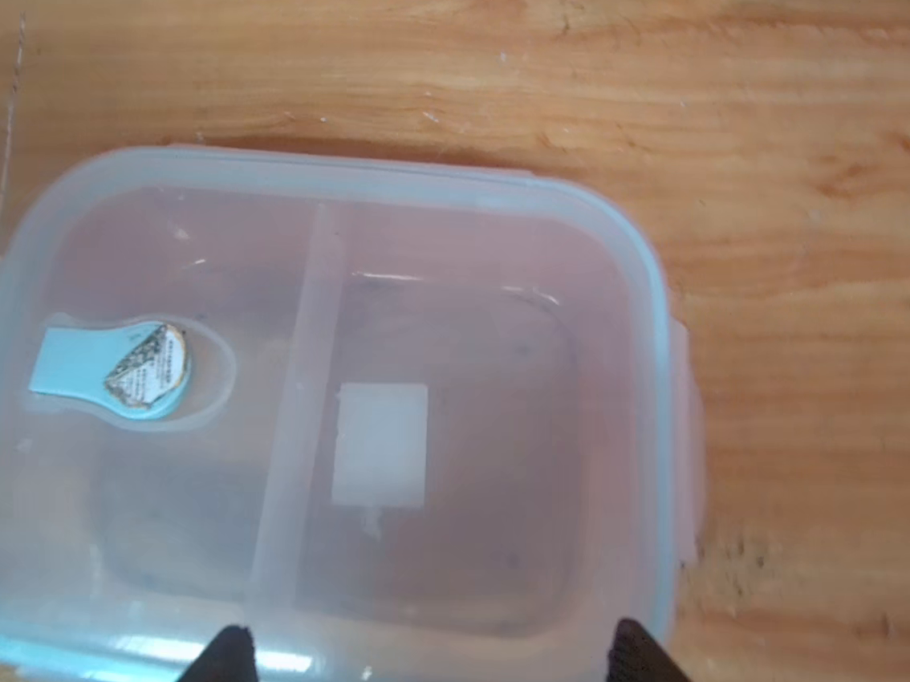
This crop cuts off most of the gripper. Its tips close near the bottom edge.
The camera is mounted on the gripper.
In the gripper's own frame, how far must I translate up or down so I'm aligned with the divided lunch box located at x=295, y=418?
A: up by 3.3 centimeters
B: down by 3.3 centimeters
B
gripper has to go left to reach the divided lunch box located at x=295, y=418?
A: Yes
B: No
A
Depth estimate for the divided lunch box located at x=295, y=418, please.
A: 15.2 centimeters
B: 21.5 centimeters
B
